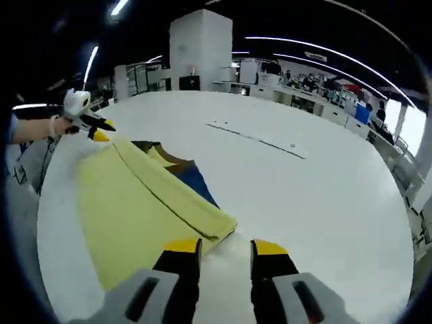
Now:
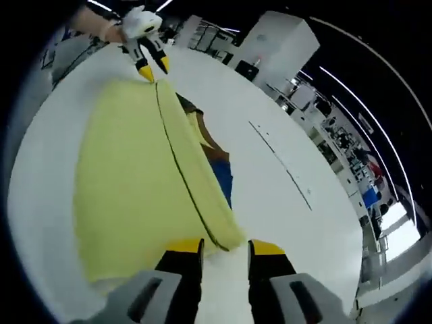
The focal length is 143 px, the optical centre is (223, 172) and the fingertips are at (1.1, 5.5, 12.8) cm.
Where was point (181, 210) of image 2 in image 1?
[169, 226]
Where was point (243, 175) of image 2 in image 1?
[215, 169]
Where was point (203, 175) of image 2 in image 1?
[177, 190]
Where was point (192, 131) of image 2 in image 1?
[155, 162]
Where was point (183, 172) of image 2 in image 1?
[159, 196]
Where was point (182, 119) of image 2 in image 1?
[144, 157]
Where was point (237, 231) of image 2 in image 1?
[226, 218]
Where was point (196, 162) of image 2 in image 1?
[167, 183]
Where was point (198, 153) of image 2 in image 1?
[164, 175]
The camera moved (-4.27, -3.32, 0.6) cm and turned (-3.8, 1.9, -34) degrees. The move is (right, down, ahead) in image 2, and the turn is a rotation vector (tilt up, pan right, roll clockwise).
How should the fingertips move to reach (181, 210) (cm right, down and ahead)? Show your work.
In image 1: (169, 226)
Lens distortion: too large to triangulate
Depth by eye ≈ 13.7 cm
Right of the camera ≈ -4.3 cm
Down from the camera ≈ 3.9 cm
Offset = (right, down, depth) − fingertips = (-4.3, 3.9, 13.7) − (1.1, 5.5, 12.8) = (-5.4, -1.6, 0.9) cm
Would the fingertips close on that exact spot? no
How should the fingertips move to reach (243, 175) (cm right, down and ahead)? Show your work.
In image 1: (215, 169)
Lens distortion: small
Corrected for the turn = (215, 169) rotated by (3.8, -1.9, 34) degrees = (216, 155)
Shift in x = 216 − 243 = -27 px
Pixels from centre = 216 − 223 = -7 px
Depth = (focal length × move right − pixels from centre × move ahead) ÷ shift = (143 × (-4.27) − (-7) × 0.6) ÷ (-27) = (-610.61 − (-4.2)) ÷ (-27) = -606.41 ÷ (-27) = 22.5 cm
Right of the camera = (x − centre x) × depth ÷ focal length = (243 − 223) × 22.5 ÷ 143 = 3.1 cm
Down from the camera = (y − centre y) × depth ÷ focal length = (175 − 172) × 22.5 ÷ 143 = 0.5 cm
Offset = (right, down, depth) − fingertips = (3.1, 0.5, 22.5) − (1.1, 5.5, 12.8) = (2.0, -5.0, 9.7) cm
Would the fingertips close on that exact spot? no
